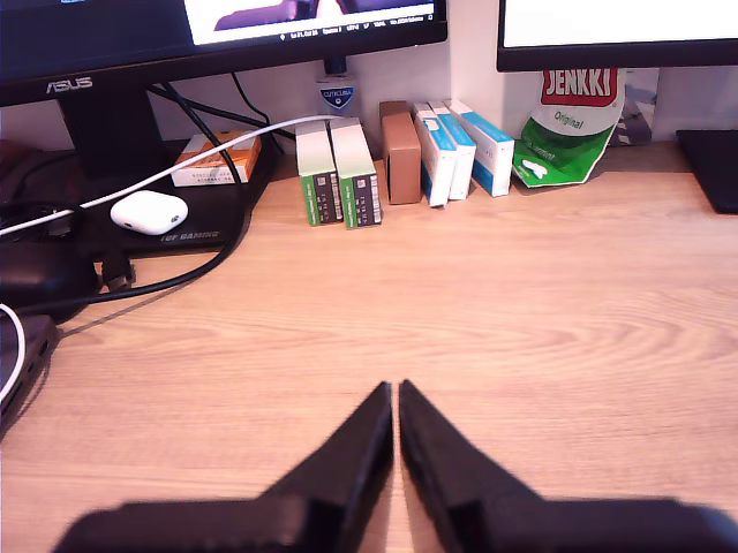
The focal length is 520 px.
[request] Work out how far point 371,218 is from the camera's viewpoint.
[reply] 18.0 inches
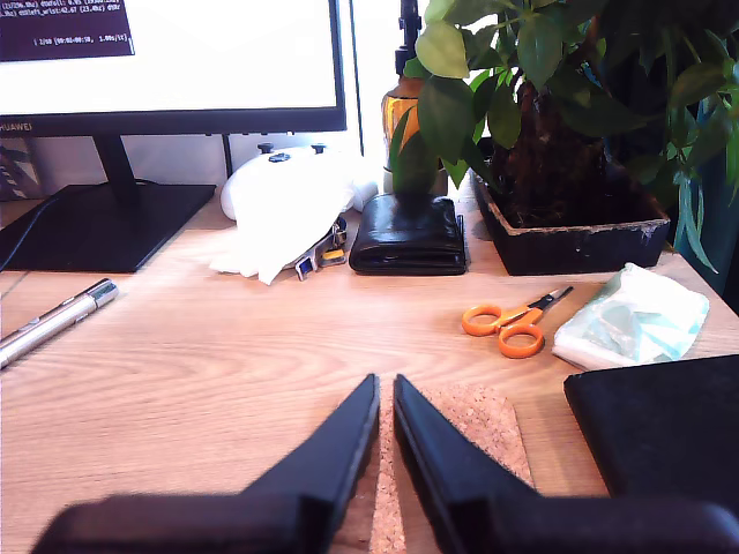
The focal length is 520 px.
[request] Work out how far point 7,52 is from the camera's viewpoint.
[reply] 16.1 inches
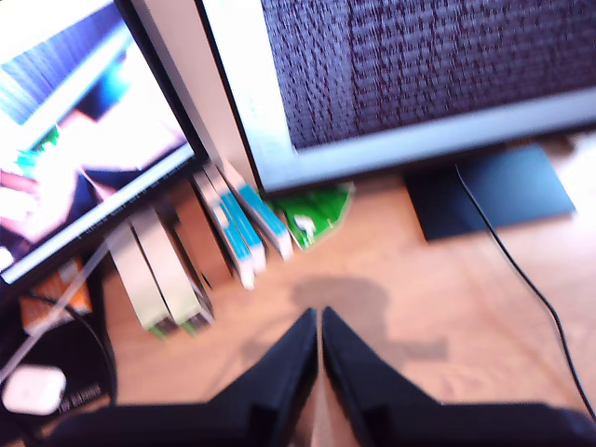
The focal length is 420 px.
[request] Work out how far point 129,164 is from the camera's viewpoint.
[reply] 16.4 inches
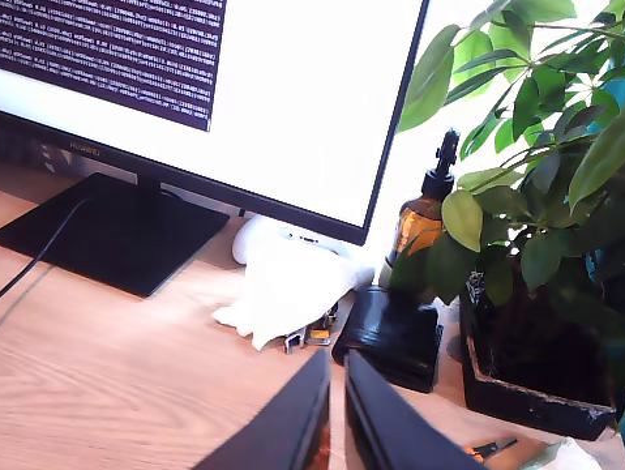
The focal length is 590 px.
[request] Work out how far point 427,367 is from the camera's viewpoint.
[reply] 20.5 inches
